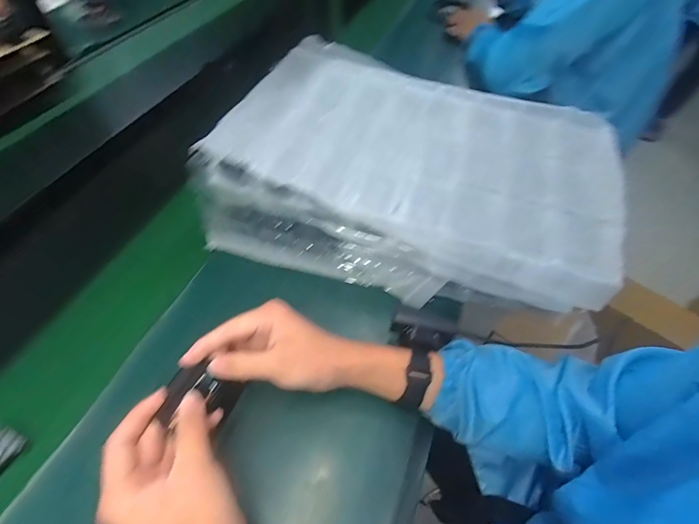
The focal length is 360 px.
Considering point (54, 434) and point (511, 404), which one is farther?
point (54, 434)

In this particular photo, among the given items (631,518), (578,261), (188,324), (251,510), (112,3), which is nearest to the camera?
(631,518)

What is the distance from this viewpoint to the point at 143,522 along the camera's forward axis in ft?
0.867

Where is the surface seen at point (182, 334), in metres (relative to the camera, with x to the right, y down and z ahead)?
(-0.219, 0.095, 0.476)

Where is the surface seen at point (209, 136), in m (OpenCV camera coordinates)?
(-0.194, -0.174, 0.502)

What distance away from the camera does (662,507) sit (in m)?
0.229

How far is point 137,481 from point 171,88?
2.996ft

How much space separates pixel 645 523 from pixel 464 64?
948mm

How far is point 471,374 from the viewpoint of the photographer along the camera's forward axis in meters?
0.366

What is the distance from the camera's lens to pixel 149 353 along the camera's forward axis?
0.457 meters

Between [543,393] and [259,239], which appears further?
[259,239]

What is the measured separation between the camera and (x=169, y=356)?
0.465m

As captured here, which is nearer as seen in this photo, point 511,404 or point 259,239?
point 511,404

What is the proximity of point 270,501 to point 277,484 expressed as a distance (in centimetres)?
1.5

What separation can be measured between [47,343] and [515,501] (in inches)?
25.05

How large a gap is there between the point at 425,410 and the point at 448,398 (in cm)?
3.1

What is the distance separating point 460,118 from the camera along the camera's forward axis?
518 mm

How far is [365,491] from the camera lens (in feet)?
1.204

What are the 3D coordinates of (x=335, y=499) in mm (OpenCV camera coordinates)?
(-13, 237, 361)

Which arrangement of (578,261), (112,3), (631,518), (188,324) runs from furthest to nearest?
(112,3) → (188,324) → (578,261) → (631,518)

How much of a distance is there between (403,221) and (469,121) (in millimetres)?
225

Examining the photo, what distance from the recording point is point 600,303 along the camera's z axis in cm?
36.8

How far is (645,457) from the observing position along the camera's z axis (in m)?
0.264
